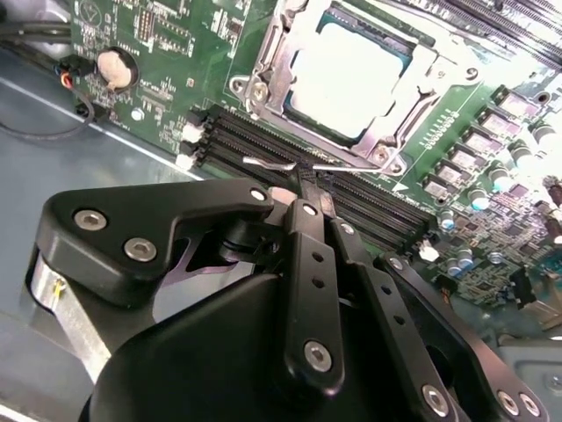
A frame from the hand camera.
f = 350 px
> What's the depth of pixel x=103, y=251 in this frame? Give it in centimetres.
around 6.6 cm
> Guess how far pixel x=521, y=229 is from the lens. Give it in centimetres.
around 18.8 cm
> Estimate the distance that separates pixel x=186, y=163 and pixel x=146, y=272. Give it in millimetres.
around 141 mm
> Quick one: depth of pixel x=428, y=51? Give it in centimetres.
around 14.4 cm
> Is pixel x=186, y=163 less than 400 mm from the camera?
yes
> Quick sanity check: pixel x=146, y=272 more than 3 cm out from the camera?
yes
